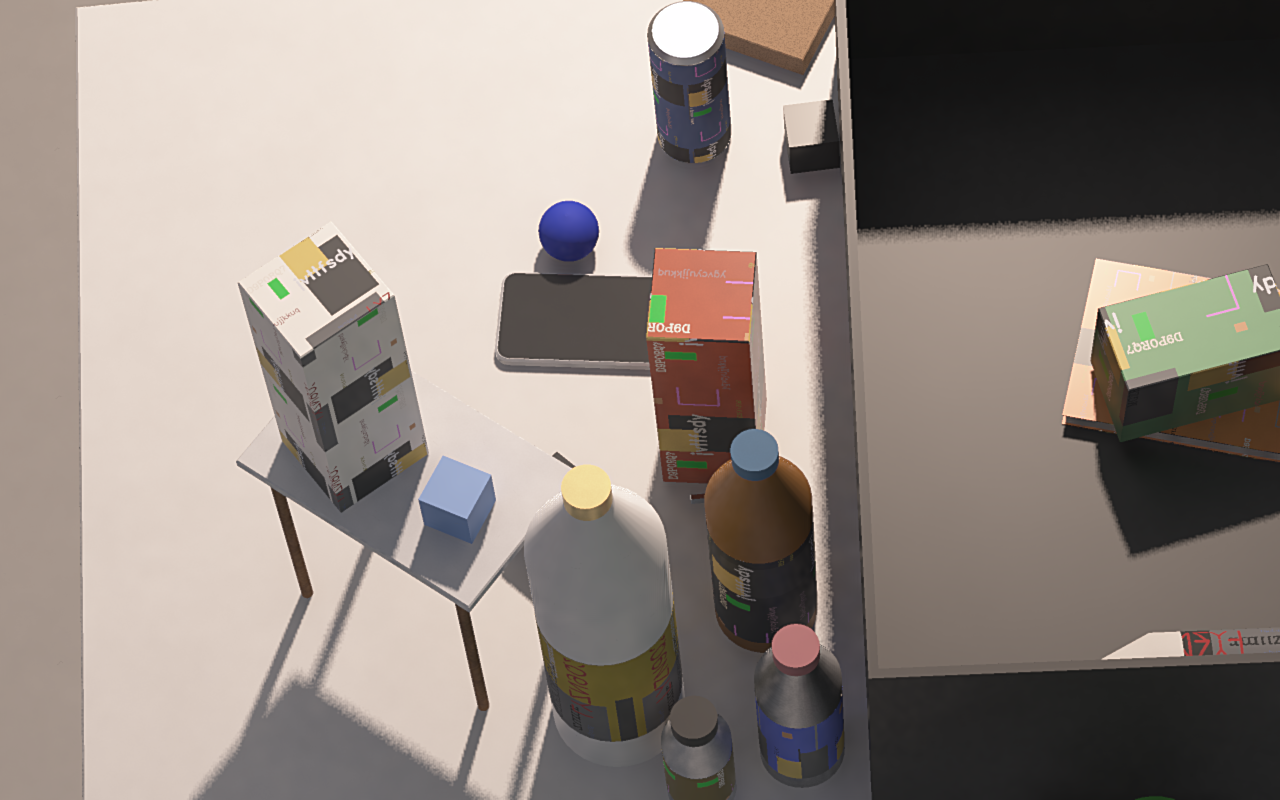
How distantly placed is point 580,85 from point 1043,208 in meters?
0.347

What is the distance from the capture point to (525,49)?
304.1 centimetres

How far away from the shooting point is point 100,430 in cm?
290.8

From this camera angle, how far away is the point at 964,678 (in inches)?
100.03

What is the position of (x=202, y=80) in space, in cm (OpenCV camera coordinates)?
(-31.7, -23.2, 304.5)

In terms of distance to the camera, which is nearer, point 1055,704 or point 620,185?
point 1055,704

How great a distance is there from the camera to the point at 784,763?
2717 millimetres

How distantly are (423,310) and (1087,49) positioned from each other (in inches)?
20.20

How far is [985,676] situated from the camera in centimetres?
253.9

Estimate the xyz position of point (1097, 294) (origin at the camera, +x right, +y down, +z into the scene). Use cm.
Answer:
(31.5, -7.3, 289.4)

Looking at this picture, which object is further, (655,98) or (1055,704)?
(655,98)

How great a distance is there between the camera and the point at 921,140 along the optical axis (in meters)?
2.979

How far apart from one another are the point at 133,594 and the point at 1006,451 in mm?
600

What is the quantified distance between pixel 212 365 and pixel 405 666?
0.275m

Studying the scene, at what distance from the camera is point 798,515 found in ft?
8.729

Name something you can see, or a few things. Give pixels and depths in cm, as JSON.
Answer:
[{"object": "box", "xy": [1189, 352], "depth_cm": 277.6}]

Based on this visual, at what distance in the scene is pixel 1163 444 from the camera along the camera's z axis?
284.9 centimetres
